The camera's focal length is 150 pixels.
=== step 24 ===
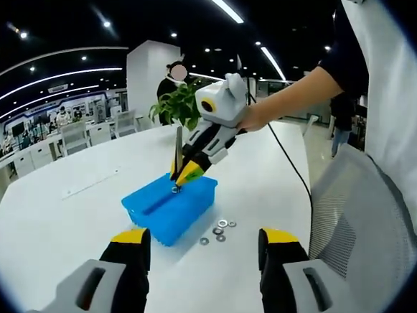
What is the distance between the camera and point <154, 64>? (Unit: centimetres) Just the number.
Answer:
282.5
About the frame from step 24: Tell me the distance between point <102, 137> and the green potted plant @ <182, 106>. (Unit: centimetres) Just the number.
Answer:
222.8
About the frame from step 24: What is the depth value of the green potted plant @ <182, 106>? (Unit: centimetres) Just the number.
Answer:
68.5
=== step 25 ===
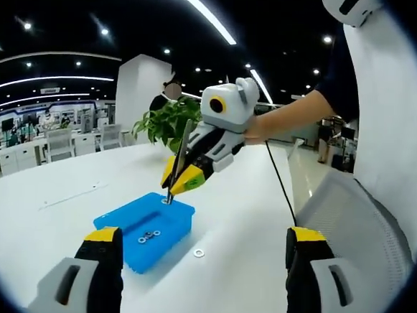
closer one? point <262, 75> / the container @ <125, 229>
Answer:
container @ <125, 229>
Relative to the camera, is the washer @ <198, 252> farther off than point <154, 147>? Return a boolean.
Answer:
false
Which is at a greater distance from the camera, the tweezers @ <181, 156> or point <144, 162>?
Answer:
point <144, 162>
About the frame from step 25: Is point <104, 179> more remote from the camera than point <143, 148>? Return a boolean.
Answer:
false
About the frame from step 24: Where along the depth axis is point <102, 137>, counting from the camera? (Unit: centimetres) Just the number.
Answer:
212.7
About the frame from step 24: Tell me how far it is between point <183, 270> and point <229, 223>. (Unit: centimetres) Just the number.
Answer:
12.4
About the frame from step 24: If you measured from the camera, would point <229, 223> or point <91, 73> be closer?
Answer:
point <229, 223>
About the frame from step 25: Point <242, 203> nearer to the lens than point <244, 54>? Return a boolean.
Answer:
true
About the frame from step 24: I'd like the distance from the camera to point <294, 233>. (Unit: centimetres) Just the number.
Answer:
22.1
